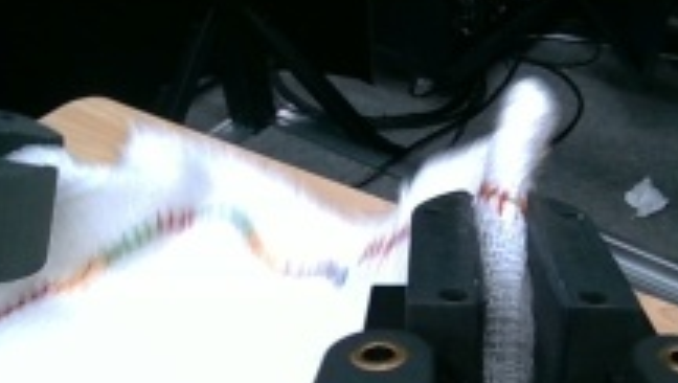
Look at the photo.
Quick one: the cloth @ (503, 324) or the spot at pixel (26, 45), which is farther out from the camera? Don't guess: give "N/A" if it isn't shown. spot at pixel (26, 45)
